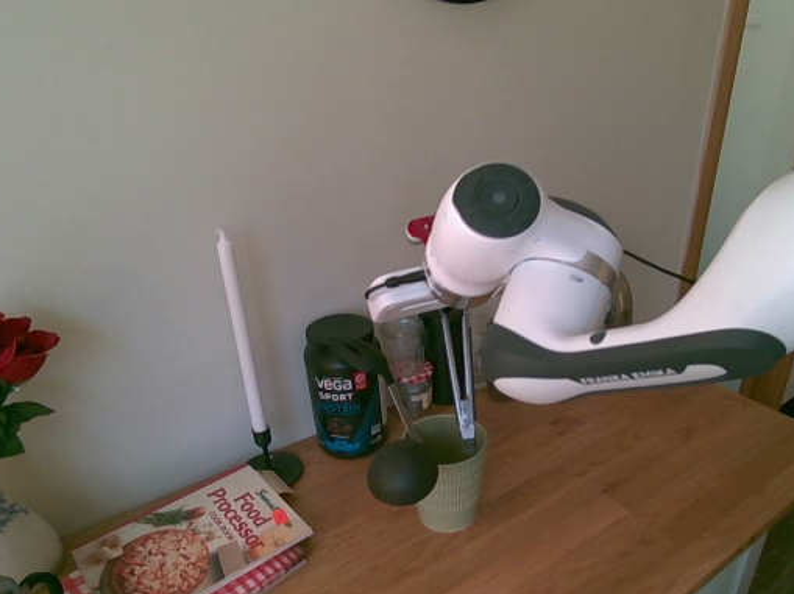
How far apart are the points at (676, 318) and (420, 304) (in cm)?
31.9
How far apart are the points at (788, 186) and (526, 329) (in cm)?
21.9
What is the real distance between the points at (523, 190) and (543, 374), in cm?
15.3
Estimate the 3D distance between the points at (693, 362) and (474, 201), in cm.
21.1
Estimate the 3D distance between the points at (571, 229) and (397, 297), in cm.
21.0
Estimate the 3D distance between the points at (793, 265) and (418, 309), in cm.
40.8
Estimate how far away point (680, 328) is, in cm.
44.1
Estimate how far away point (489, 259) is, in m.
0.51
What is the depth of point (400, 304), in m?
0.66
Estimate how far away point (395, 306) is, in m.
0.66
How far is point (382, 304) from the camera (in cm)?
65.8
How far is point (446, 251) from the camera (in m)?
0.52
